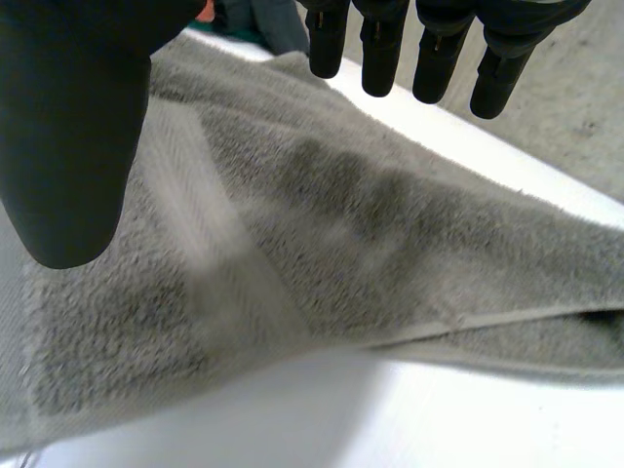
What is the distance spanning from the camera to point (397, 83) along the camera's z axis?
717 millimetres

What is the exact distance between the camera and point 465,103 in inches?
26.13

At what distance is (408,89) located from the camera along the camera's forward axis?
2.329ft

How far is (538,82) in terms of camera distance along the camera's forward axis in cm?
59.4

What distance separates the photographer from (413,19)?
0.667 metres

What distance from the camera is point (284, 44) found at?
1.682ft

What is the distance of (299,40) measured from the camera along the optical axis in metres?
0.550
